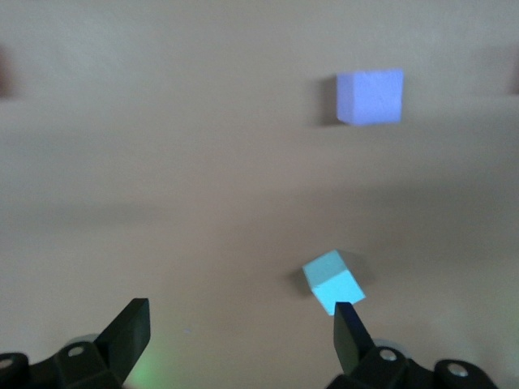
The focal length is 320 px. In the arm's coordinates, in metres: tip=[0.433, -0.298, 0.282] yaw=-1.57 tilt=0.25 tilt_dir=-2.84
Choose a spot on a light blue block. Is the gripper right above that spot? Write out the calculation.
Light blue block: at (332, 283)
Where the gripper would land: (238, 176)
Offset right in the picture ≈ 0.126 m
Offset up in the picture ≈ -0.144 m
Picture right, in the arm's axes = (cos(yaw), sin(yaw)) = (cos(-1.57), sin(-1.57)) = (0.001, -1.000)
Picture up, in the arm's axes = (-sin(yaw), cos(yaw)) = (1.000, 0.001)
Move = offset right × picture right + offset up × picture up = 0.126 × (0.001, -1.000) + (-0.144) × (1.000, 0.001) = (-0.144, -0.126) m
Target = tip + move = (0.433, -0.298) + (-0.144, -0.126) = (0.289, -0.424) m
Distance to move = √((-0.144)² + (-0.126)²) = 0.191 m
Lined up (within 0.02 m)? 0.191 ≥ 0.02, so no
